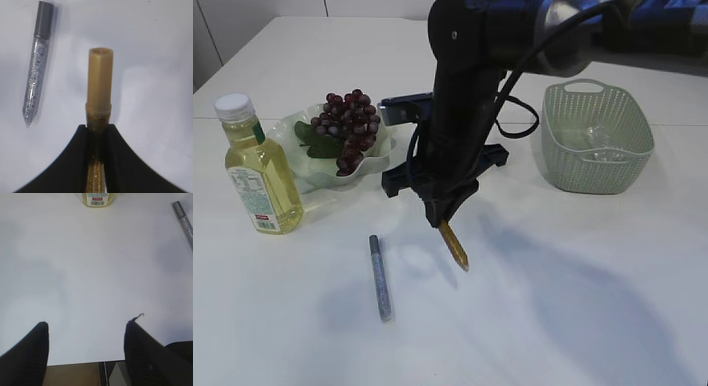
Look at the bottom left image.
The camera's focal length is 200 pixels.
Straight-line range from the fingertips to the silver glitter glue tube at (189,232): 14 inches.
